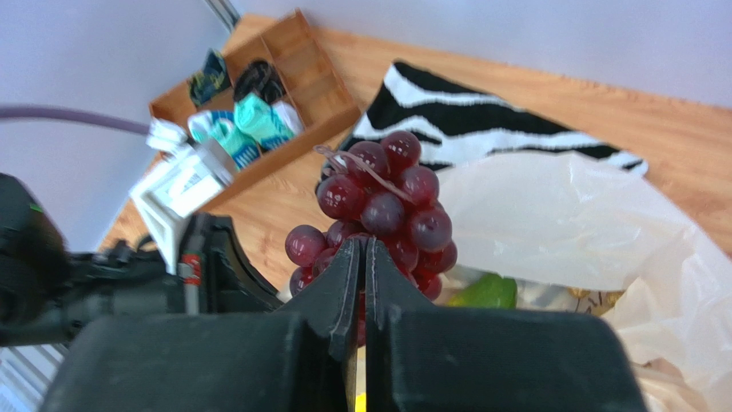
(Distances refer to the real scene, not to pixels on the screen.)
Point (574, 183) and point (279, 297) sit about 0.258 meters from each other.
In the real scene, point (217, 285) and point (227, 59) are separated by 0.584 meters, point to point.
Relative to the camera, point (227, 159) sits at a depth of 0.225 meters.
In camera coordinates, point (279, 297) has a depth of 0.281 meters.
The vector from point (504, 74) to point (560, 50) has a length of 0.085 meters.
